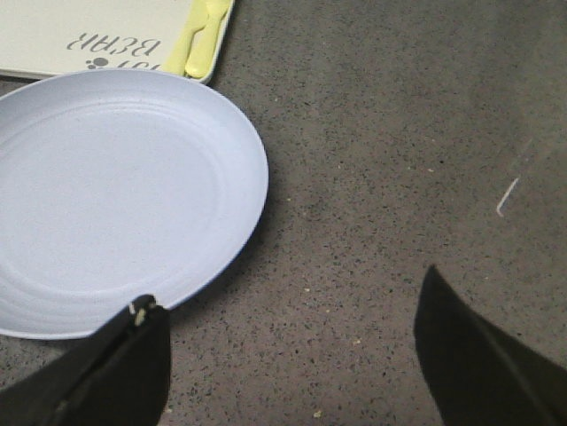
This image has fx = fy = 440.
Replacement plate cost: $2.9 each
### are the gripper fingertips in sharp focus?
No, they're blurry

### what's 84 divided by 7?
12

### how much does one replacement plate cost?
One replacement plate costs $2.9.

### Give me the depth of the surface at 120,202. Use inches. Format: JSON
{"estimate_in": 12.4}

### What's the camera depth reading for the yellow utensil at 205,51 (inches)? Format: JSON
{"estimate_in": 16.4}

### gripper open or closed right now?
Open

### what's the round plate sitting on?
It's sitting on a dark, speckled surface.

